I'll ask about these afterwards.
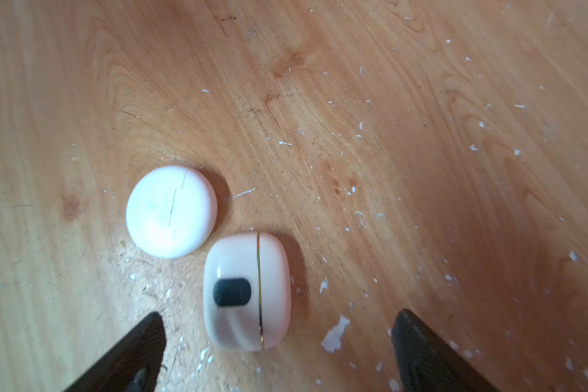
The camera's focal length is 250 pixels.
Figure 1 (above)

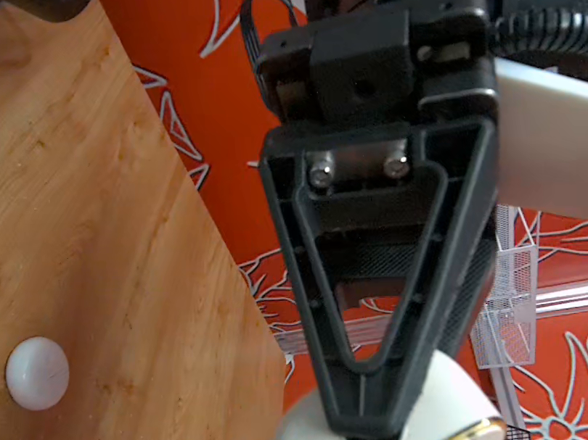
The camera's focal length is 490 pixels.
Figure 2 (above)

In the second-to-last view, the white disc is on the left.
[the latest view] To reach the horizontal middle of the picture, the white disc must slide right.
